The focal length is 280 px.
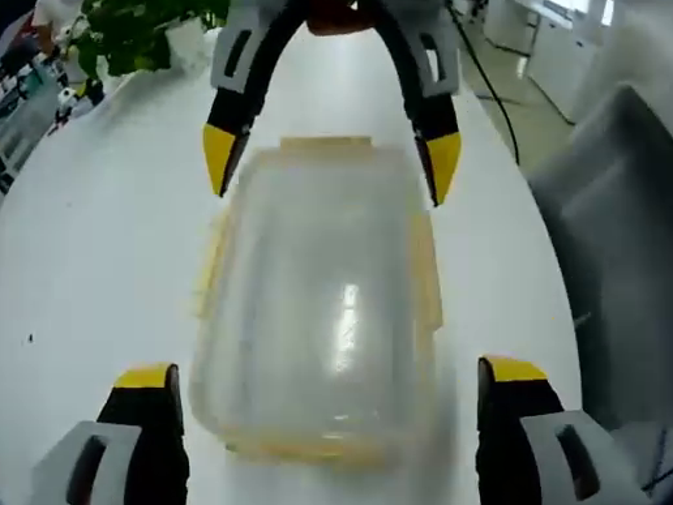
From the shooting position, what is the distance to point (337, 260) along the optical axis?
8.30 inches

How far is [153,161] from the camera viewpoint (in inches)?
11.10

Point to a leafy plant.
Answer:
(146, 15)

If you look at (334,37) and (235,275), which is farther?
(334,37)

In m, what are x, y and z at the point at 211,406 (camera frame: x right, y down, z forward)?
(-0.086, 0.110, 0.159)

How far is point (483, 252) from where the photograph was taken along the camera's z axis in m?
0.21

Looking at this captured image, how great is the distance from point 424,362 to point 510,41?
13.060 feet

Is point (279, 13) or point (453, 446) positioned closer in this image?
point (279, 13)

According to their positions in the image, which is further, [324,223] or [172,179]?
[172,179]

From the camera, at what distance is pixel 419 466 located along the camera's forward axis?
0.449ft

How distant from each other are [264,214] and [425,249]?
13.9 centimetres

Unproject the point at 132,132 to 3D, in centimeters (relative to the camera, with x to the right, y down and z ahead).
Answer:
(-33.0, -18.9, 32.6)

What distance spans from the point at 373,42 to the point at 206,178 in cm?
41.6

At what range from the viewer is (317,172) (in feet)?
0.83

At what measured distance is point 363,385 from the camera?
0.17 m

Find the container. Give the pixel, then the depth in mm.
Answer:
(320, 315), 191 mm

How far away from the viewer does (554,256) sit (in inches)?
7.95

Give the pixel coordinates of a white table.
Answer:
(88,262)

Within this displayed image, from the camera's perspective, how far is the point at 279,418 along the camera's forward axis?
0.16 metres

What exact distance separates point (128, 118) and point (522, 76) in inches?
129.14
